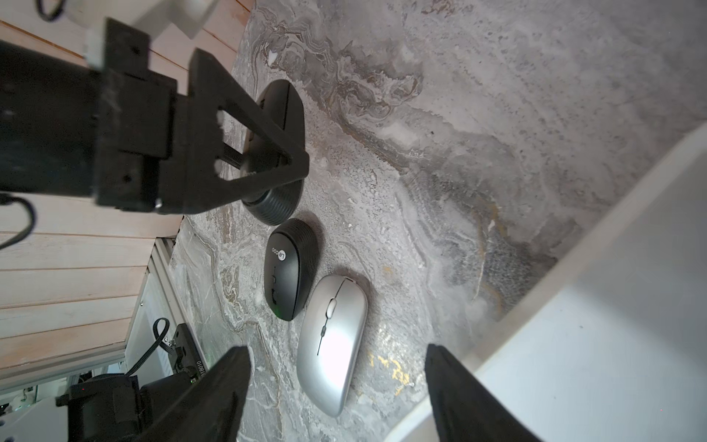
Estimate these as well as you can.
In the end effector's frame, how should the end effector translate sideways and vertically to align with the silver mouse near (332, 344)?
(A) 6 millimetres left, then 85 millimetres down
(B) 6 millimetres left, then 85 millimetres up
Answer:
(A)
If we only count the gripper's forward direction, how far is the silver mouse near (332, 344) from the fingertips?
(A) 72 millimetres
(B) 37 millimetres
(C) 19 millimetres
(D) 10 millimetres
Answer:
(A)
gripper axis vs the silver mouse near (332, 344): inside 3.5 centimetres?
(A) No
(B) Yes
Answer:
(A)
